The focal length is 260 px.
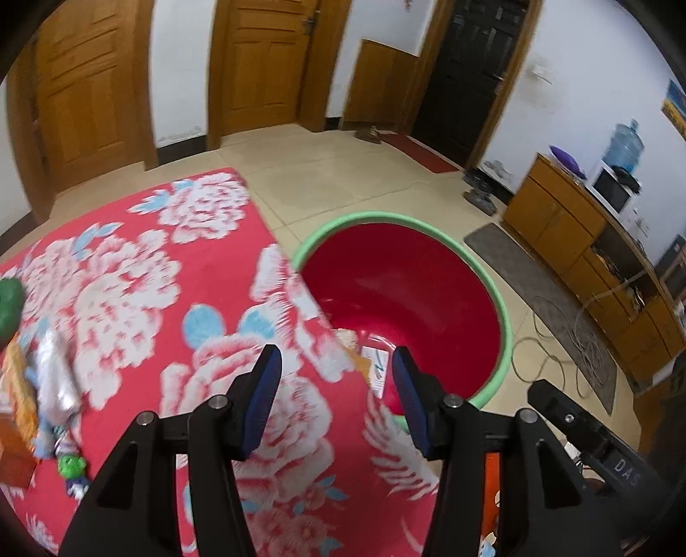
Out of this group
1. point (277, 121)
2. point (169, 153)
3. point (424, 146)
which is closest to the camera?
point (169, 153)

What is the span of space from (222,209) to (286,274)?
0.12m

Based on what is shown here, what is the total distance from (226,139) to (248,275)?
1.92 meters

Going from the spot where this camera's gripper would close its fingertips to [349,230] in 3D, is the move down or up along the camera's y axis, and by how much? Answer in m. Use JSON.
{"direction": "up", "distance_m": 0.097}

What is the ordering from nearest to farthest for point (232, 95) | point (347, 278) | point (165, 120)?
point (347, 278), point (165, 120), point (232, 95)

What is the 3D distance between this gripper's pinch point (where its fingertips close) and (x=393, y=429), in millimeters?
76

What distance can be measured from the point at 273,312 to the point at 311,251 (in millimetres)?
98

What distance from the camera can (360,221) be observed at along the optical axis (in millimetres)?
305

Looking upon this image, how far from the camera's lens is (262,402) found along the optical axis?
8.8 cm

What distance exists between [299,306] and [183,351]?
0.10 meters

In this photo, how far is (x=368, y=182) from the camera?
150.5cm

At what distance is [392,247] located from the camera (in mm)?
338

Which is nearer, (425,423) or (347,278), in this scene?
(425,423)

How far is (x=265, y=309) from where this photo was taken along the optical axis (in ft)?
0.64

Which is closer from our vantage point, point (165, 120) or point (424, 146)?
point (165, 120)

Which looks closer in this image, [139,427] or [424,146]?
[139,427]

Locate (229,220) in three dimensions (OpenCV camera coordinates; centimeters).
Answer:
(-11.5, -6.5, 25.2)

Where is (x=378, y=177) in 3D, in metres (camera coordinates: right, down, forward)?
(0.245, -0.674, 1.572)

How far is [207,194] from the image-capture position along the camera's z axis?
0.28 m

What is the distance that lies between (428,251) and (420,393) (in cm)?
27.2

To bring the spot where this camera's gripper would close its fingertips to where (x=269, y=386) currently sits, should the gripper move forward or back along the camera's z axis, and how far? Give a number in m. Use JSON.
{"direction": "back", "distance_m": 0.029}

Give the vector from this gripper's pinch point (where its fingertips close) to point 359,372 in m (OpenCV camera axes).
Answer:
(0.014, 0.028, 0.047)

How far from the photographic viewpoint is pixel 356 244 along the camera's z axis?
1.058 ft

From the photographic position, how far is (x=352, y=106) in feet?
6.29

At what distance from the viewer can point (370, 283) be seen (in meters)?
0.39

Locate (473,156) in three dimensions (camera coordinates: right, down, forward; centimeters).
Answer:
(118.2, -112.4, 191.1)

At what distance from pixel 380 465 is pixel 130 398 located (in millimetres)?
173
